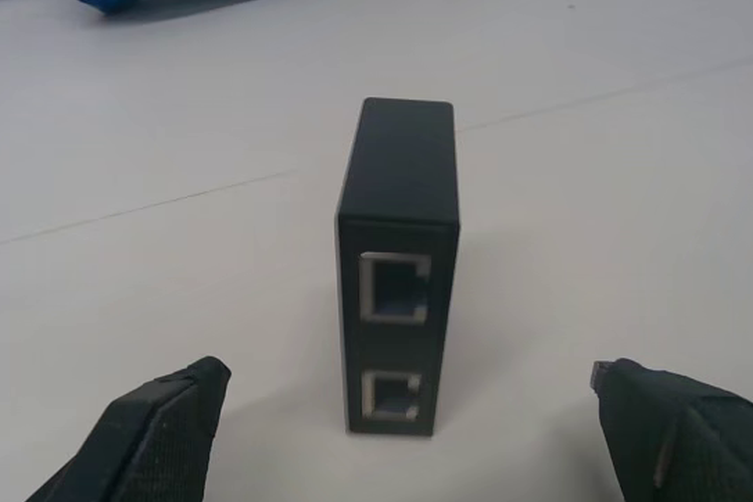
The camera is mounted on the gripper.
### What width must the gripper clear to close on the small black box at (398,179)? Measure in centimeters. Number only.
1.9

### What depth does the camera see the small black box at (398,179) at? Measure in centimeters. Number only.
9.2

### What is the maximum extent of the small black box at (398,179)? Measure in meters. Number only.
0.071

